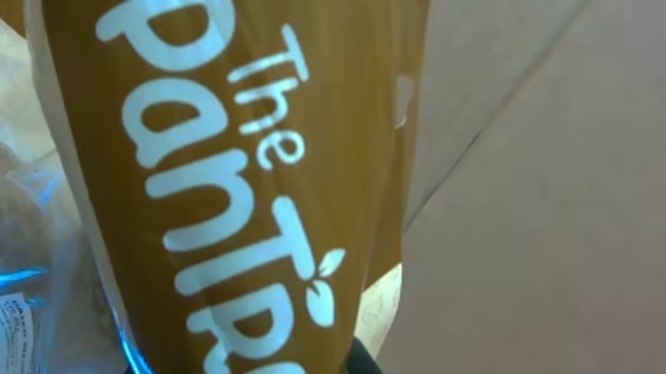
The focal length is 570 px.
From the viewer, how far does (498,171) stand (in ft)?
0.860

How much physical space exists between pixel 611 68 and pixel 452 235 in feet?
0.319

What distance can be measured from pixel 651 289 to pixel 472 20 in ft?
0.486

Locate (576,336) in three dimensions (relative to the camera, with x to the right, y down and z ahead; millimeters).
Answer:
(113, 70, 283)

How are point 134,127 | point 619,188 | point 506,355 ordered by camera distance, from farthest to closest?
1. point 506,355
2. point 619,188
3. point 134,127

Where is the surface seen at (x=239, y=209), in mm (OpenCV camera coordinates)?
(-10, 2, 60)

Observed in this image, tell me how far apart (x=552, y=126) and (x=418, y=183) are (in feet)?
0.203

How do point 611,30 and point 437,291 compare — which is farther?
point 437,291

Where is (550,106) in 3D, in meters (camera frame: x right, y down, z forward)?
(0.093, -0.035, 0.254)

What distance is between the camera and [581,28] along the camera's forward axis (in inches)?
9.66

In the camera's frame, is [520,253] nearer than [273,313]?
No

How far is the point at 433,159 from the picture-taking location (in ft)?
0.855

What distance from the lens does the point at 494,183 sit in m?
0.264

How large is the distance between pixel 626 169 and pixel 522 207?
0.151ft

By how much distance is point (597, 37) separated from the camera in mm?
246

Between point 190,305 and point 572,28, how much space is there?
0.232 metres

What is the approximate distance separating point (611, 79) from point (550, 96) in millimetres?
25

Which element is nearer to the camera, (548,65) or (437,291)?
(548,65)

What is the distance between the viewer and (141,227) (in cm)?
5.8

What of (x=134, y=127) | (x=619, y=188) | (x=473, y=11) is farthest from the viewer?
(x=619, y=188)

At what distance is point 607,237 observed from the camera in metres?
0.270

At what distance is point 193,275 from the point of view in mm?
60

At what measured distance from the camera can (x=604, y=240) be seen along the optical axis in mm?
270
